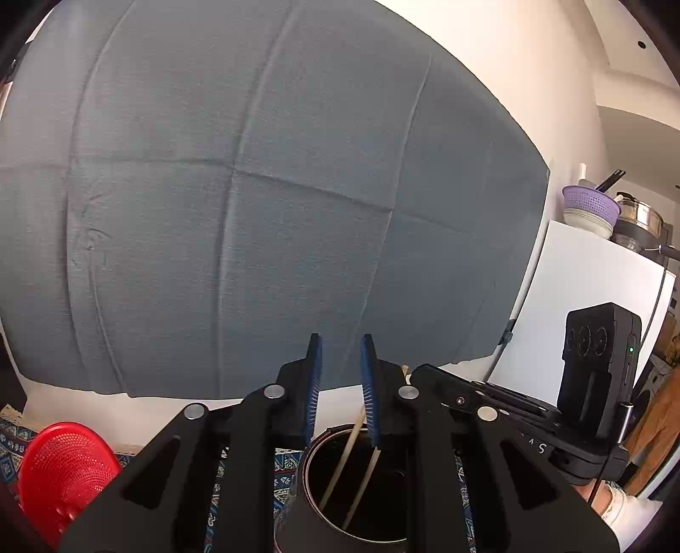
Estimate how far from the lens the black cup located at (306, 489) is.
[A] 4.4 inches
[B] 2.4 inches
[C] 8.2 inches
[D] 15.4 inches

A

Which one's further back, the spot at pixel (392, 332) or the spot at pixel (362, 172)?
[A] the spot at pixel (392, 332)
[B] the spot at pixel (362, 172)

A

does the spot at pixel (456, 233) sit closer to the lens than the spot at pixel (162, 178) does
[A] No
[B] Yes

A

